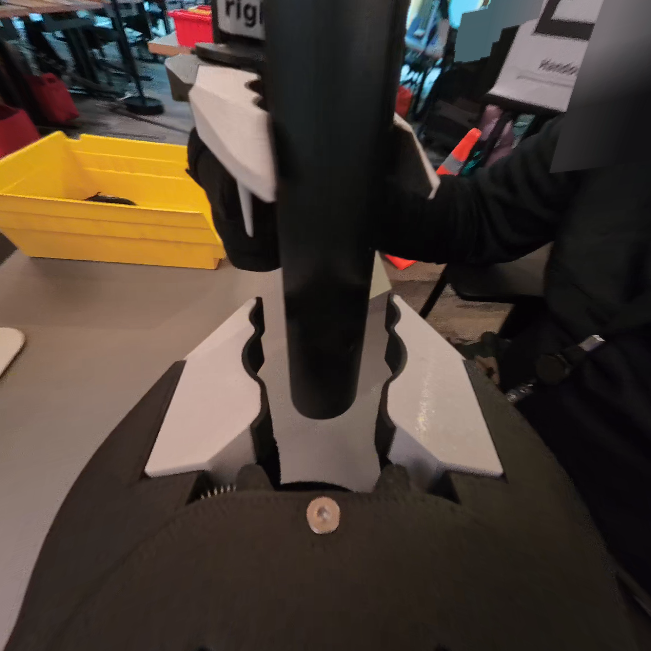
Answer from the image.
Between the black remote control located at <327, 211> and the grey table located at <88, 334>, the one closer to the camera is the black remote control.
The yellow bin located at <105, 211> appears at a camera distance of 0.34 meters.
The picture puts the point at <31, 219> at a depth of 0.35 meters.
The depth of the point at <98, 75> is 3.02 meters.
The point at <271, 41> is at a depth of 0.07 meters.
The distance of the grey table located at <88, 334> from the black remote control located at <327, 211> is about 0.37 meters.
